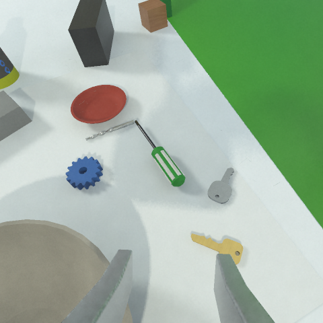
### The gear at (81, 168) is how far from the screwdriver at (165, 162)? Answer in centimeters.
approximately 9.5 cm

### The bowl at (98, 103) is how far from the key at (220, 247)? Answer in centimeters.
approximately 24.4 cm

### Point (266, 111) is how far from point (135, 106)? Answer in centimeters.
approximately 142.1 cm

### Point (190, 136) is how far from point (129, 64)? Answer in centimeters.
approximately 18.5 cm

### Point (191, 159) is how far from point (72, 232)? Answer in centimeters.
approximately 14.2 cm

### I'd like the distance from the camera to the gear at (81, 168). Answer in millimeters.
approximately 257 mm

